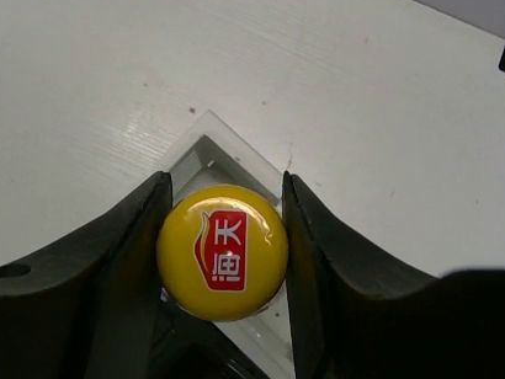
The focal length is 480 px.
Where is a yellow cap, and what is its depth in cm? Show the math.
Pixel: (221, 243)
Edges: (222, 185), (222, 319)
Apparent size = 319 - 185 = 134 px
True size ≈ 3.2 cm
Depth = focal length × true size / apparent size = 480 × 3.2 / 134 = 11.5 cm
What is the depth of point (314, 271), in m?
0.079
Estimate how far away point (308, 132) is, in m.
0.491
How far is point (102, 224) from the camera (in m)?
0.099
